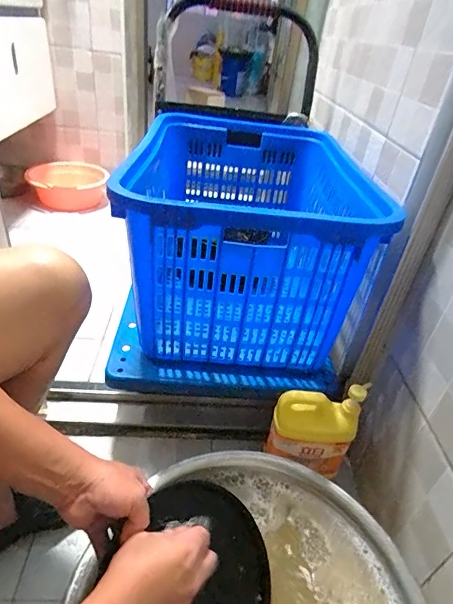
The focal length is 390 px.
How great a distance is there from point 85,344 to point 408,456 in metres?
0.762

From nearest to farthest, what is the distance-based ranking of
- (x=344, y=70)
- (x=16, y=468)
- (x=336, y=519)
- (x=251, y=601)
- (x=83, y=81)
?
(x=16, y=468)
(x=251, y=601)
(x=336, y=519)
(x=344, y=70)
(x=83, y=81)

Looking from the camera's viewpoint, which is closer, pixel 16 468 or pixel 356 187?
pixel 16 468

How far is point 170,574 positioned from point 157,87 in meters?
1.074

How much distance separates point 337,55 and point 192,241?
91.6 cm

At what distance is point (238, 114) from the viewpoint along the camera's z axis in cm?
111.7

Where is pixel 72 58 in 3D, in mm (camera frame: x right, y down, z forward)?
(-620, -981, 1584)

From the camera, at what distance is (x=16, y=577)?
24.23 inches

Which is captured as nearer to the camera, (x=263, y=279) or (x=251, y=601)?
(x=251, y=601)

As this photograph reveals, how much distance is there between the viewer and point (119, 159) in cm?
171.6

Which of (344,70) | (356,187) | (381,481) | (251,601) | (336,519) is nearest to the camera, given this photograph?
(251,601)

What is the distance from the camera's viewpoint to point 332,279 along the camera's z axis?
64.7 cm

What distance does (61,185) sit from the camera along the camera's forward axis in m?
1.818

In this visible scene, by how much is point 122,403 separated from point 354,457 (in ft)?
1.630

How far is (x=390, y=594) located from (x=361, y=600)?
43mm

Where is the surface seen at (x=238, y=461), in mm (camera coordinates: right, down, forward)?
(20, 274, 675)

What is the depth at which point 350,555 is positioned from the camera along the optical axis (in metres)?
0.573

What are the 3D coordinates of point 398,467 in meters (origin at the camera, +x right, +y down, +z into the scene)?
(0.293, 0.283, 0.671)

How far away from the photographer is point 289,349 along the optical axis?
751mm

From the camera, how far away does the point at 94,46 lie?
1.540 m

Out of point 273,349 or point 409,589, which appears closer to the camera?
point 409,589

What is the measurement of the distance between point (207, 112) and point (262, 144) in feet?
0.579

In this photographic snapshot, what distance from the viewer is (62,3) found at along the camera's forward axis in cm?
150.4
